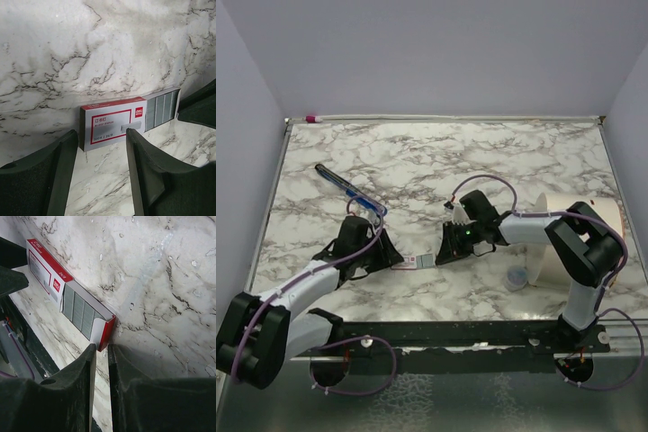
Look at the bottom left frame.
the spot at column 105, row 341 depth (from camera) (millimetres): 148
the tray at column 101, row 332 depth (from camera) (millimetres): 139
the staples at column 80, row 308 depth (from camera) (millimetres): 150
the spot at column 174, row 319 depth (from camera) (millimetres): 99
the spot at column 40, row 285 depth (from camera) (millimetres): 219
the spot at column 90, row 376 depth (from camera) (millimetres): 97
